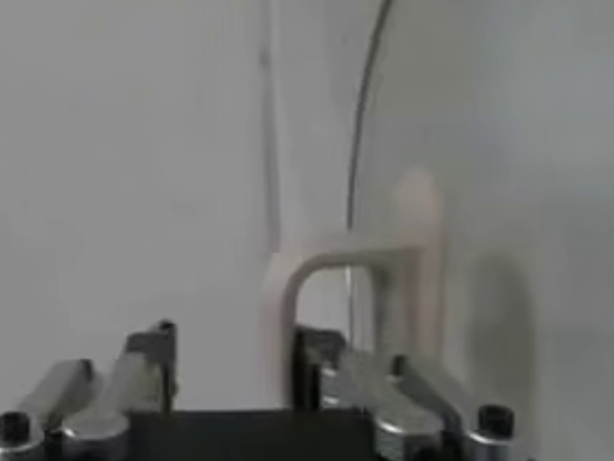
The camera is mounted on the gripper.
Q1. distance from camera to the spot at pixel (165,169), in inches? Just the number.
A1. 20.5

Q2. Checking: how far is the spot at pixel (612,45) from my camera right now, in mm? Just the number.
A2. 171

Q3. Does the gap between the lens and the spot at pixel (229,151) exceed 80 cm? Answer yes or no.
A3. no

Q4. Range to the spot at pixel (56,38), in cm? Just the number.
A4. 49.2

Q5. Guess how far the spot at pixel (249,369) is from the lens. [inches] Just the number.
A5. 21.8

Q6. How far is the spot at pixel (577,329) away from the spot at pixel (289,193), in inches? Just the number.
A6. 12.5

